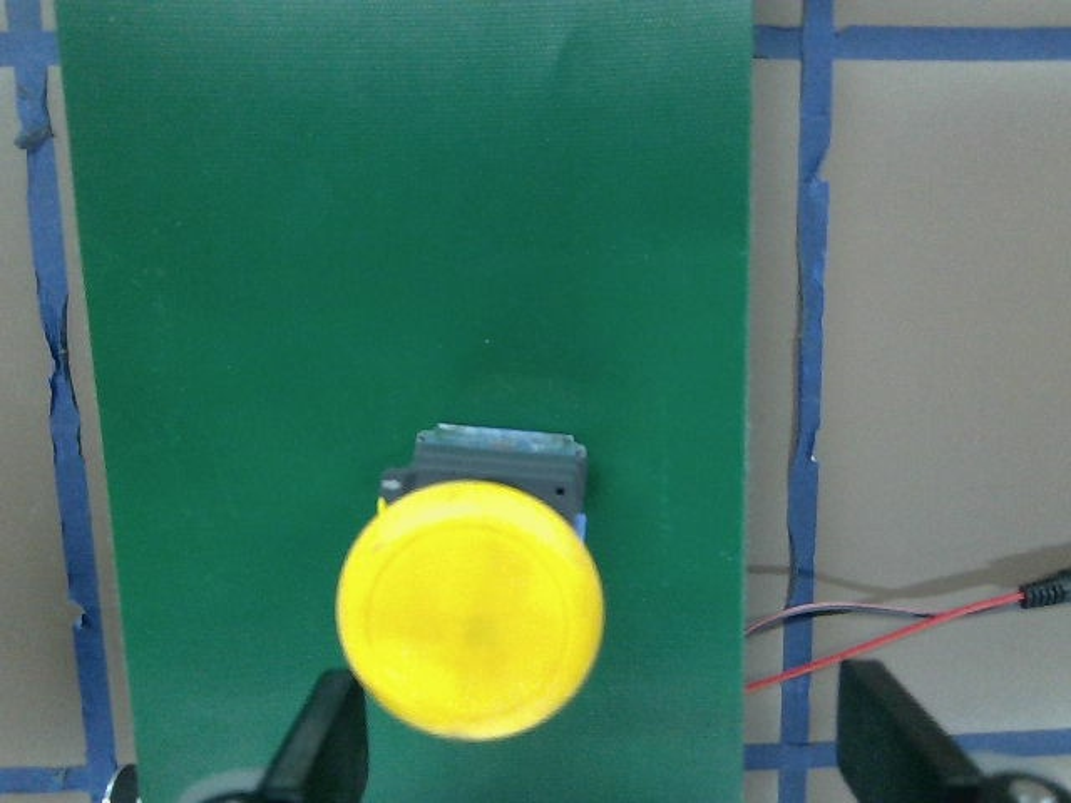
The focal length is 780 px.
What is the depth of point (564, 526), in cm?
14.0
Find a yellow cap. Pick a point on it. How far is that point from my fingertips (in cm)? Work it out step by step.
Where the fingertips would meet: at (596, 681), depth ~ 16.0 cm
Yellow cap: at (471, 611), depth ~ 13.4 cm
Forward = object depth - fingertip depth = 13.4 - 16.0 = -2.6 cm
Right of the fingertips ~ -2.3 cm
Down from the fingertips ~ -2.2 cm
Distance = sqrt(forward**2 + right**2 + down**2) = sqrt((-2.6)**2 + (-2.3)**2 + (-2.2)**2) = 4.1 cm
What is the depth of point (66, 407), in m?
0.25
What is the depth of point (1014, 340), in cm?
25.1
